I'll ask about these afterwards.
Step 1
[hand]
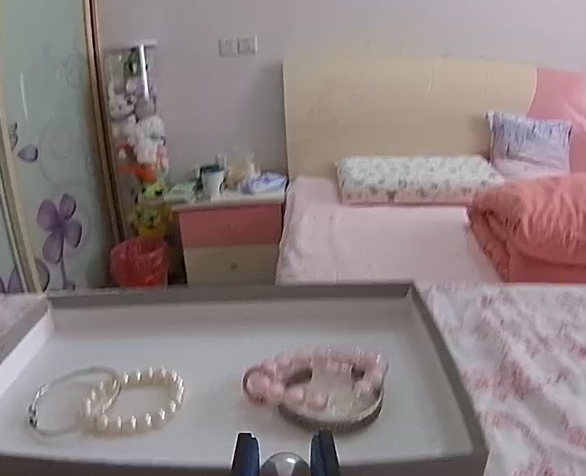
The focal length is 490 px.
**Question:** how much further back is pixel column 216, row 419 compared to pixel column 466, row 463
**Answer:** 8.6 centimeters

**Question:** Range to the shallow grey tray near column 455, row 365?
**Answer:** 27.8 centimeters

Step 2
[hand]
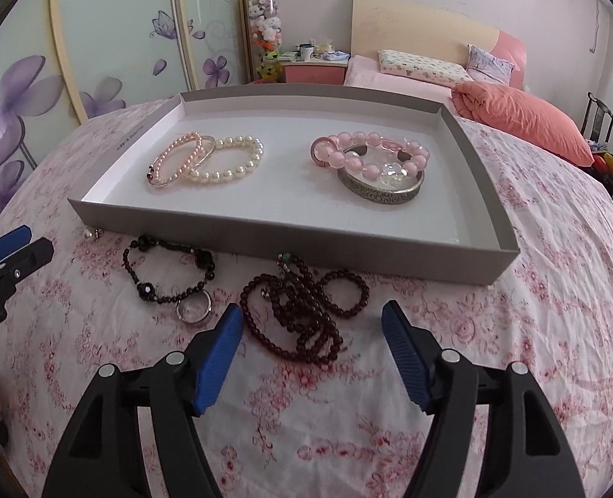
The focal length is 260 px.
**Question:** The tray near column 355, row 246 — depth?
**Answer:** 11.7 centimeters

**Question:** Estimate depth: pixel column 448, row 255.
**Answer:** 11.0 centimeters

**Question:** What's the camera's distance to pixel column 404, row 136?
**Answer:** 22.7 centimeters

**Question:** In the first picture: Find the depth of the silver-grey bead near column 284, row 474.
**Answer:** 11.4 centimeters

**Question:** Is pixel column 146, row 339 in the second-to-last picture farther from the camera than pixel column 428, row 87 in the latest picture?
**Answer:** No

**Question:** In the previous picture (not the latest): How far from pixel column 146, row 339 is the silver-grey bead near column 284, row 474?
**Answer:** 30.4 centimeters

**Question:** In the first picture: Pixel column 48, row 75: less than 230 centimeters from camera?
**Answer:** Yes

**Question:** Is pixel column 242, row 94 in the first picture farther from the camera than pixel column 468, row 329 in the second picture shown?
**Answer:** Yes

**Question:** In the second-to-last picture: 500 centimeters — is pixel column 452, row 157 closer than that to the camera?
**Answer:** Yes

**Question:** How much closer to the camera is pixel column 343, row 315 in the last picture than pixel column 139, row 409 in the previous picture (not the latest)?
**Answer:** 18.0 centimeters

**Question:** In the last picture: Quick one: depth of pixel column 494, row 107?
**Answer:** 68.0 centimeters

